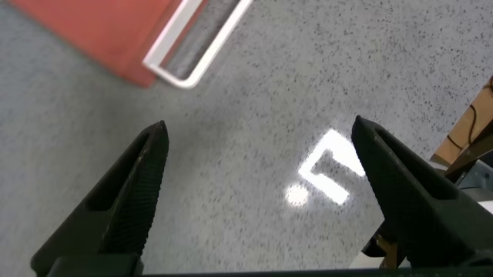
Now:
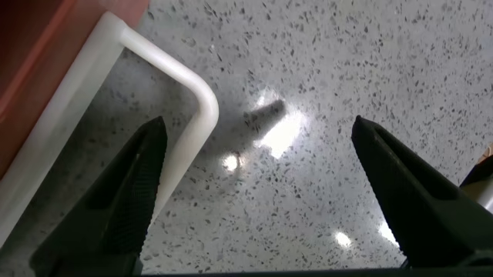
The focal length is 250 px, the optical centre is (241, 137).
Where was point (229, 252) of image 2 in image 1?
[305, 122]
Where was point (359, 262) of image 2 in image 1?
hidden
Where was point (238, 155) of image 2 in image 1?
[311, 65]
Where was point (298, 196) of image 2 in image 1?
[346, 93]
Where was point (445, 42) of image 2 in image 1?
[436, 8]
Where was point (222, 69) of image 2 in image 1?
[304, 22]
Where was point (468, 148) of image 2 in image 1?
[471, 77]
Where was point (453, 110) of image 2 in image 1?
[451, 49]
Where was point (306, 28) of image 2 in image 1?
[347, 3]
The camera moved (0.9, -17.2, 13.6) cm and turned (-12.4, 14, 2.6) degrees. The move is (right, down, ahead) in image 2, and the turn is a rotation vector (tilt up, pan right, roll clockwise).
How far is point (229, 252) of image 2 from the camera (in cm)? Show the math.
Match in image 1: (305, 122)
Lens distortion: small
Without the rotation = (305, 122) rotated by (12.4, -14, -2.6) degrees = (242, 66)
Disparity in y = 66 − 252 = -186 px
Pixels from centre = 66 − 137 = -71 px
Depth = (focal length × move down − pixels from centre × move ahead) ÷ disparity = (250 × (-17.2) − (-71) × 13.6) ÷ (-186) = (-4300 − (-965.6)) ÷ (-186) = -3334.4 ÷ (-186) = 17.9 cm
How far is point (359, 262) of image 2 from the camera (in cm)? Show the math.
Match in image 1: hidden, so can't triangulate
Estimated depth ≈ 21.2 cm
